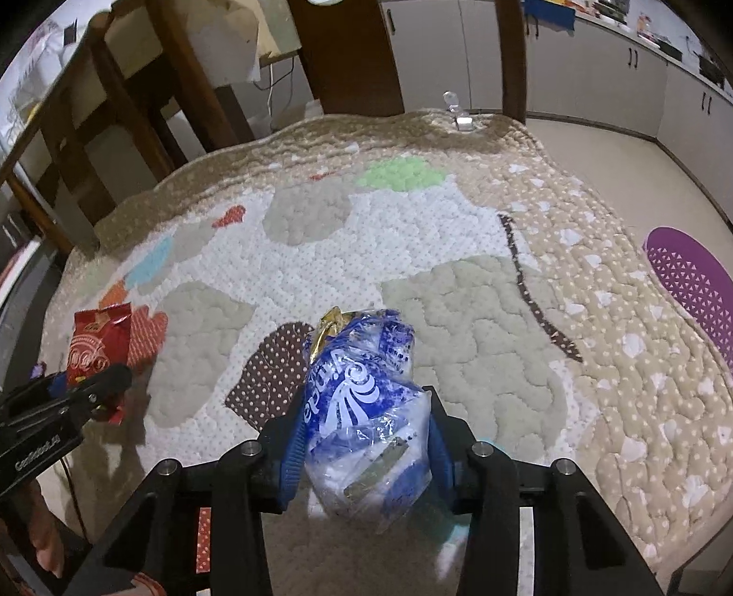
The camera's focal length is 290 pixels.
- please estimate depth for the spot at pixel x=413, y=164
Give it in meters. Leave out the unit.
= 0.273
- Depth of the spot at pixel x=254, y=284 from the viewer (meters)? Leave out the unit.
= 0.211
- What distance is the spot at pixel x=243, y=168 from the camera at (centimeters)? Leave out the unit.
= 31.9
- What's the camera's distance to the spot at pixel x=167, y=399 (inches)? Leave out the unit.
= 6.4
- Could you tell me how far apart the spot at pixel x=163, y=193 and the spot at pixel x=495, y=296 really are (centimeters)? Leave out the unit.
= 40.9
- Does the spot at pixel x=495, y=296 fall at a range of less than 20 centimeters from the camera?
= yes
